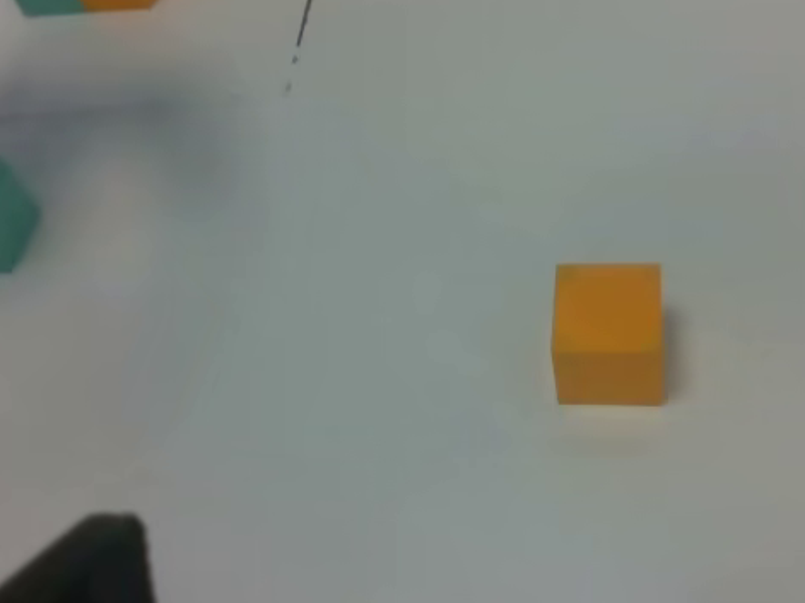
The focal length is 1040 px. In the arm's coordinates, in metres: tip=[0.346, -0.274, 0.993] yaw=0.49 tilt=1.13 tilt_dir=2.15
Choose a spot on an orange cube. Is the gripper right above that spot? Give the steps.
Orange cube: pixel (607, 330)
Spot straight below the gripper: below the picture
Offset right in the picture ≈ 0.028 m
Offset up in the picture ≈ 0.181 m
Picture right, in the arm's axes = (cos(yaw), sin(yaw)) = (cos(0.49), sin(0.49)) = (0.882, 0.471)
Picture up, in the arm's axes = (-sin(yaw), cos(yaw)) = (-0.471, 0.882)
Move = offset right × picture right + offset up × picture up = 0.028 × (0.882, 0.471) + 0.181 × (-0.471, 0.882) = (-0.061, 0.173) m
Goal = tip + move = (0.346, -0.274) + (-0.061, 0.173) = (0.285, -0.101) m
Length of the move = √((-0.061)² + 0.173²) = 0.183 m
Lined up (within 0.02 m)? 0.183 ≥ 0.02, so no
